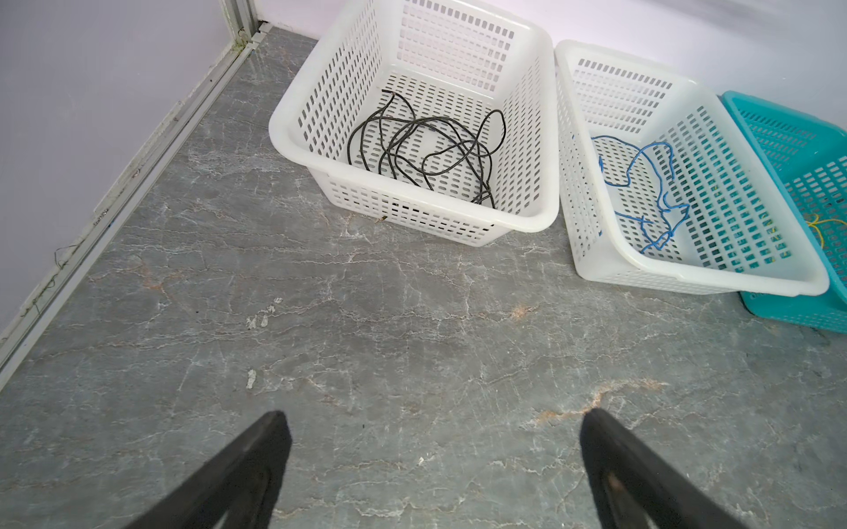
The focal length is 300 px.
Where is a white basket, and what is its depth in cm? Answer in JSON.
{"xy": [460, 56], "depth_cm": 45.9}
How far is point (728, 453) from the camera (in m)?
0.318
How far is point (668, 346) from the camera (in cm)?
36.2
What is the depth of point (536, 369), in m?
0.315
